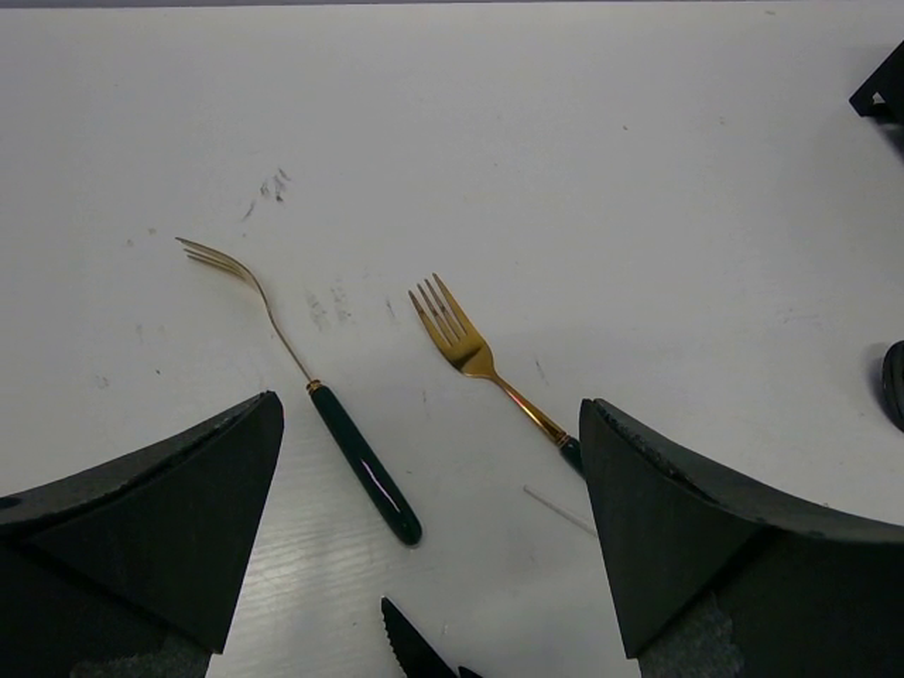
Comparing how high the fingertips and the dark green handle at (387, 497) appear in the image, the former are higher.
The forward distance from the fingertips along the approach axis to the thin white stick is 2cm.
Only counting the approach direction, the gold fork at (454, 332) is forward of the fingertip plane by 11cm.
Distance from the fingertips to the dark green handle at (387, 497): 11cm.
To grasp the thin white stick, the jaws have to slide right.
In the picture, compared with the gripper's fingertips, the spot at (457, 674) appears lower.
